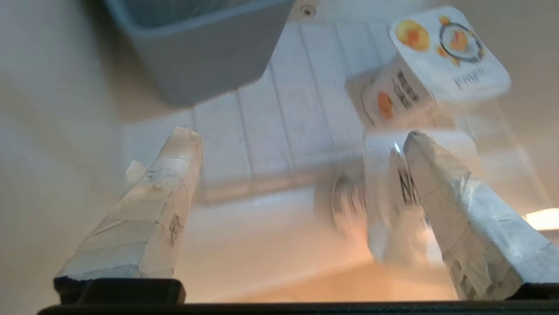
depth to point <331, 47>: 307 mm
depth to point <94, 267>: 65 mm
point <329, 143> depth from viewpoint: 275 mm
